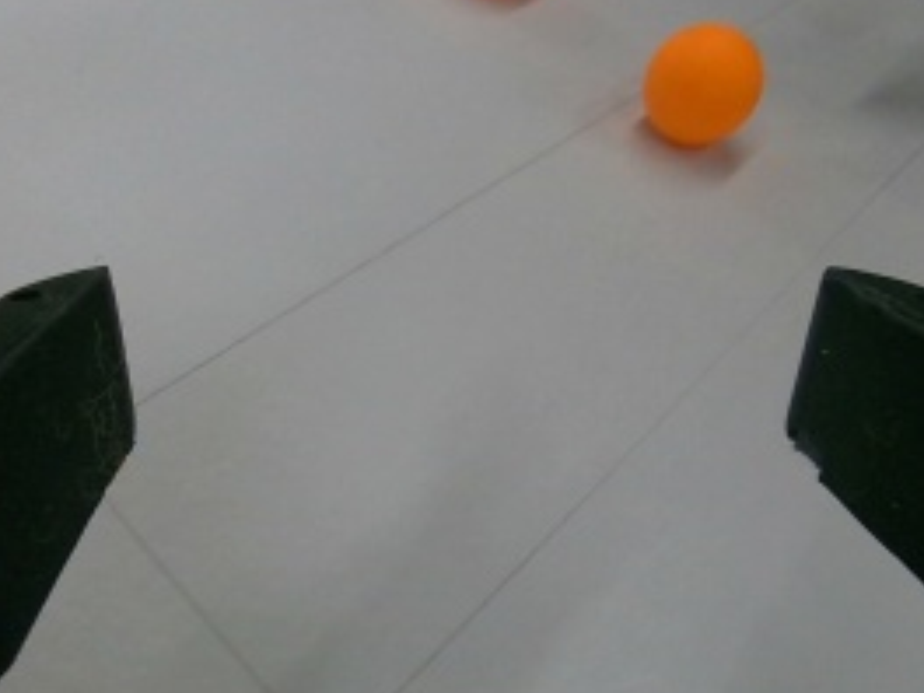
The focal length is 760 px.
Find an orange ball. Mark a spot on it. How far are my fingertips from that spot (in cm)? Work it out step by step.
Where the fingertips would meet: at (445, 338), depth ~ 10.8 cm
Orange ball: at (705, 78), depth ~ 25.2 cm
Forward = object depth - fingertip depth = 25.2 - 10.8 = 14.4 cm
Right of the fingertips ~ 9.3 cm
Down from the fingertips ~ -9.3 cm
Distance = sqrt(forward**2 + right**2 + down**2) = sqrt(14.4**2 + 9.3**2 + (-9.3)**2) = 19.5 cm
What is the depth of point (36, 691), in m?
0.143
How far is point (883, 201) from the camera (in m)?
0.273
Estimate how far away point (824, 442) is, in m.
0.090
